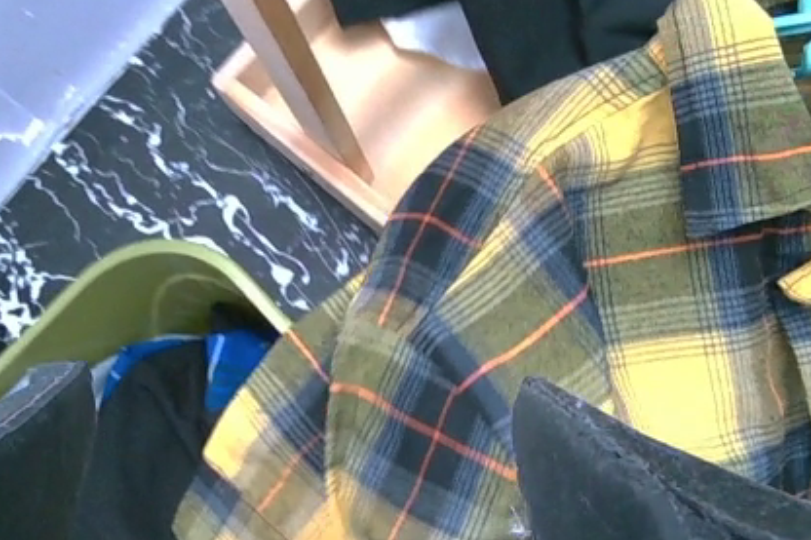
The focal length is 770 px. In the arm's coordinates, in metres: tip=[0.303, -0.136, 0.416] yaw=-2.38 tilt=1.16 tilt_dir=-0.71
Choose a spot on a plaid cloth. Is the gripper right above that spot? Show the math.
Plaid cloth: at (693, 234)
Where the gripper would land: (412, 452)
Error right in the picture ≈ 0.123 m
Error up in the picture ≈ 0.089 m
Picture right, in the arm's axes = (cos(yaw), sin(yaw)) = (cos(-2.38), sin(-2.38)) = (-0.724, -0.690)
Picture up, in the arm's axes = (-sin(yaw), cos(yaw)) = (0.690, -0.724)
Move = error right × picture right + error up × picture up = 0.123 × (-0.724, -0.690) + 0.089 × (0.690, -0.724) = (-0.028, -0.149) m
New position = tip + move = (0.303, -0.136) + (-0.028, -0.149) = (0.275, -0.285) m
Distance to move = √((-0.028)² + (-0.149)²) = 0.152 m
Lined up (within 0.02 m)? 0.152 ≥ 0.02, so no
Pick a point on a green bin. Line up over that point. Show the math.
Green bin: at (154, 287)
Where the gripper would land: (412, 452)
Error right in the picture ≈ -0.166 m
Error up in the picture ≈ 0.109 m
Picture right, in the arm's axes = (cos(yaw), sin(yaw)) = (cos(-2.38), sin(-2.38)) = (-0.724, -0.690)
Picture up, in the arm's axes = (-sin(yaw), cos(yaw)) = (0.690, -0.724)
Move = error right × picture right + error up × picture up = -0.166 × (-0.724, -0.690) + 0.109 × (0.690, -0.724) = (0.195, 0.036) m
New position = tip + move = (0.303, -0.136) + (0.195, 0.036) = (0.498, -0.100) m
Distance to move = √(0.195² + 0.036²) = 0.198 m
Lined up before the move (within 0.02 m)? 0.198 ≥ 0.02, so no
